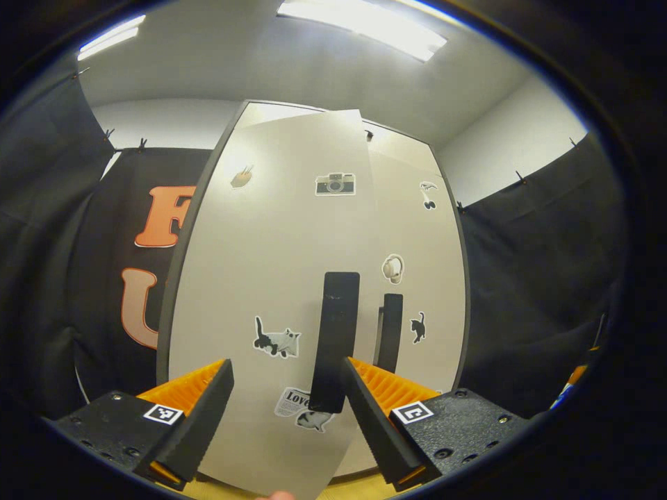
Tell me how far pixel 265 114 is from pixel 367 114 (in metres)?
1.795

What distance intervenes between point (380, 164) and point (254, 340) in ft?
1.432

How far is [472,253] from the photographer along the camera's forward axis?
1.184 m

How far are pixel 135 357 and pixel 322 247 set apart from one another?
0.799m

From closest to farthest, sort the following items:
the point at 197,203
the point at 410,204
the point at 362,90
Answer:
the point at 197,203, the point at 410,204, the point at 362,90

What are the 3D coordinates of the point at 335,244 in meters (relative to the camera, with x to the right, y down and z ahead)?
(0.003, -0.008, 0.268)

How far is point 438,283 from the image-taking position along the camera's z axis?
37.2 cm

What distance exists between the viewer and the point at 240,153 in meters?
0.321

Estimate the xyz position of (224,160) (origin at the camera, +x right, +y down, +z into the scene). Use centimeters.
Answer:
(-17.7, -17.6, 31.3)

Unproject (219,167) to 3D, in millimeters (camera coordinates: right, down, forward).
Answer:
(-179, -158, 307)

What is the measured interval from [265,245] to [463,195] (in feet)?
5.685

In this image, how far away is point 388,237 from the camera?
371 millimetres

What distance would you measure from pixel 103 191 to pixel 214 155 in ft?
2.454

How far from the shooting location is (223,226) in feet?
0.894

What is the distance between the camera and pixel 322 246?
0.881 ft

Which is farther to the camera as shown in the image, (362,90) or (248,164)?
(362,90)

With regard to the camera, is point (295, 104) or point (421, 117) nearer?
point (295, 104)

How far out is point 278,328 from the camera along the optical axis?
0.781 feet

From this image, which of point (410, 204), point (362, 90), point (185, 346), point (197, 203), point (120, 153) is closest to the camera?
point (185, 346)

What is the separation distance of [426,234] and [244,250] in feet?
1.063

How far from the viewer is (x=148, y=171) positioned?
64.4 centimetres

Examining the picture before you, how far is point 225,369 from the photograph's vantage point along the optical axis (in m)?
0.115
